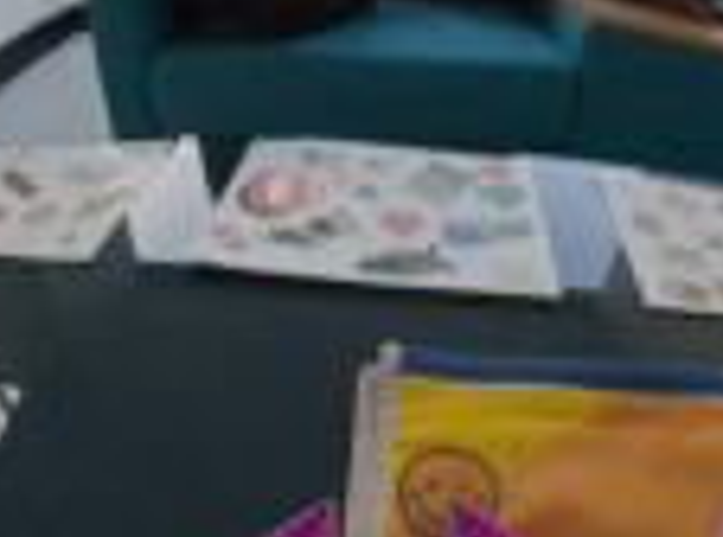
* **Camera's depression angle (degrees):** 40
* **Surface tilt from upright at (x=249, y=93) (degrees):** 4
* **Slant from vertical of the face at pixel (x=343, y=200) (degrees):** 89
